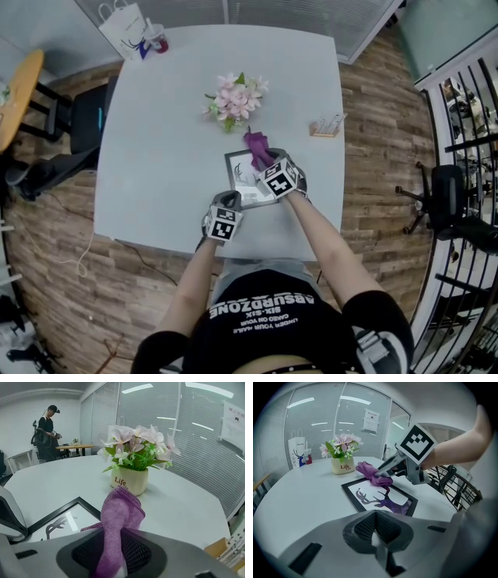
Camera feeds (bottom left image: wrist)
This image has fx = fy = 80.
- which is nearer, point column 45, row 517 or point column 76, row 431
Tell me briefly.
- point column 45, row 517
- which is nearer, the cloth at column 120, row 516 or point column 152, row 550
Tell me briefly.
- point column 152, row 550
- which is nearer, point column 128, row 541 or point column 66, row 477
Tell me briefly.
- point column 128, row 541
